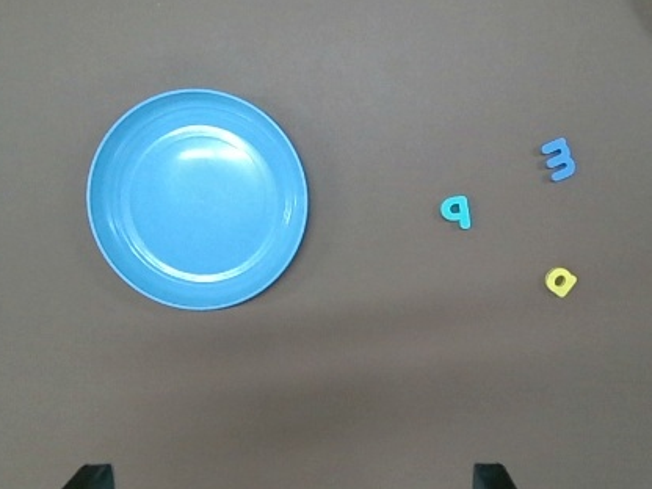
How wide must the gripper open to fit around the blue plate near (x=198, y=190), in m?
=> 0.195m
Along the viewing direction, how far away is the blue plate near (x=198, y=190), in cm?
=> 55.7cm
